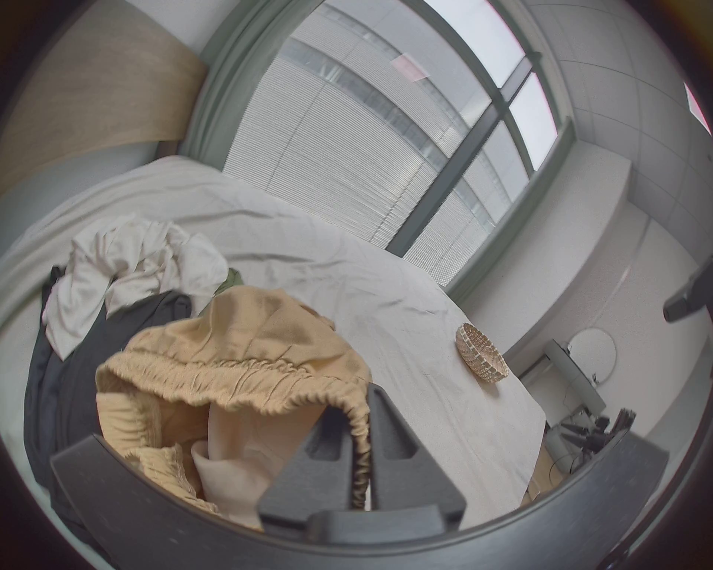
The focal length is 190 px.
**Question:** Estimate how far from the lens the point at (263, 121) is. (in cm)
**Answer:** 80.1 cm

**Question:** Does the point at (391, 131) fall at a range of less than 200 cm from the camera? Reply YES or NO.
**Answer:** YES

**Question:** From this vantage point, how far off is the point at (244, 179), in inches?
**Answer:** 37.9 in

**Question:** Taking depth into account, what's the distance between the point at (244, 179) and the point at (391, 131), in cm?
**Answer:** 97.9 cm

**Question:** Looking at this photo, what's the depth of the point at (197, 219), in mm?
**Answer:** 398 mm

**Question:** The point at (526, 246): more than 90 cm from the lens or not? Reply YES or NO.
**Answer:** YES

